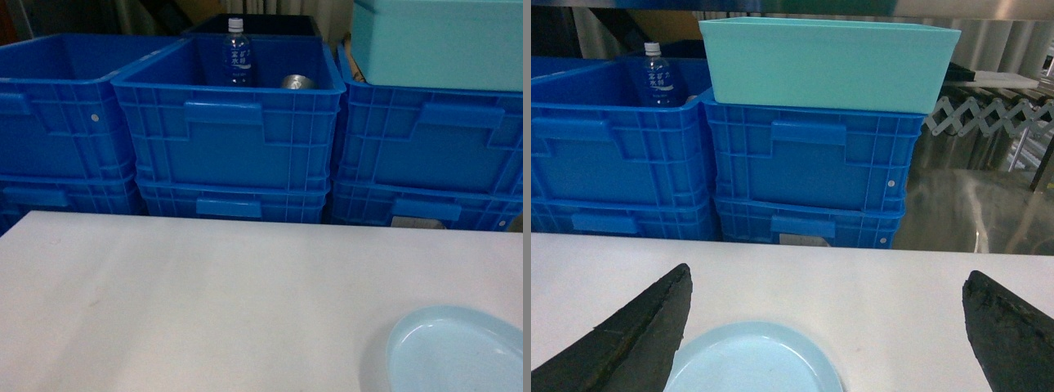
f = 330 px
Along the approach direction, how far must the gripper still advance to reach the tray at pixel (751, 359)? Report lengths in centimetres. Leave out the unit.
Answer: 13.7
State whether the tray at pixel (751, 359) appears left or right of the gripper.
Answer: left
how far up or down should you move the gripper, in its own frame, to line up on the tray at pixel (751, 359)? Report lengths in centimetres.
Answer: down by 24.7
